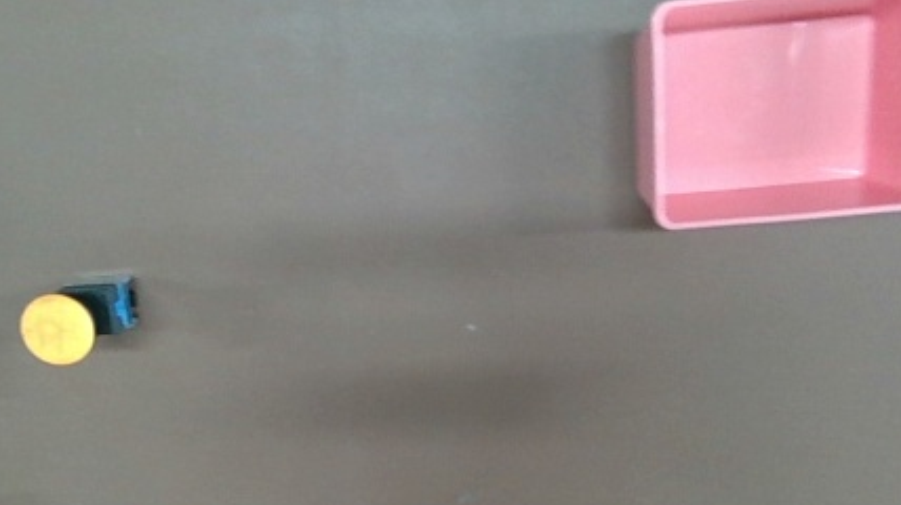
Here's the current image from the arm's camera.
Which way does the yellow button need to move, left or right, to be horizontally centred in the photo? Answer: Right.
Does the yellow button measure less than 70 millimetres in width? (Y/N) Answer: Y.
